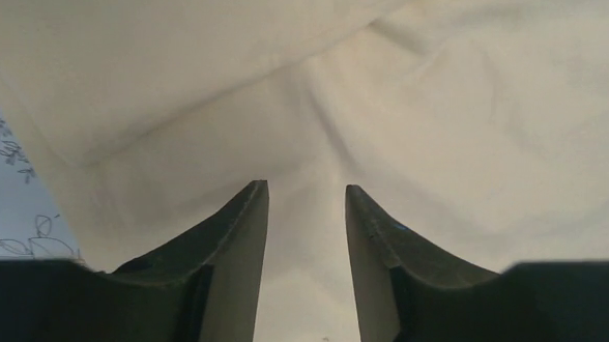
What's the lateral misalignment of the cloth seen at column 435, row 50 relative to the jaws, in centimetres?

5.1 centimetres to the right

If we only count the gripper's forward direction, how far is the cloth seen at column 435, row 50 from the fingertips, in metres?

Around 0.048 metres

